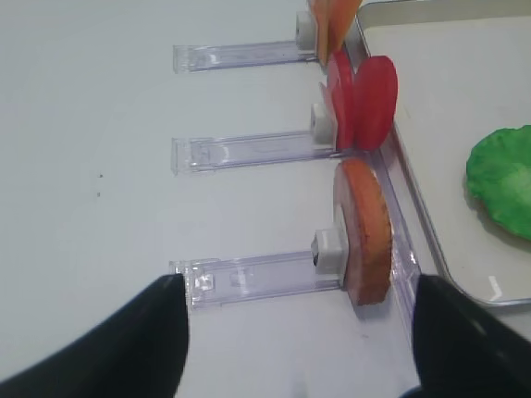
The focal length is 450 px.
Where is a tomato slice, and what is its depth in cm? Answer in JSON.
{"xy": [375, 80], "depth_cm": 36.5}
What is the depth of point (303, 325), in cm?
32.1
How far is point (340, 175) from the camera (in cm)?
29.9
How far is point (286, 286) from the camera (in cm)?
33.7
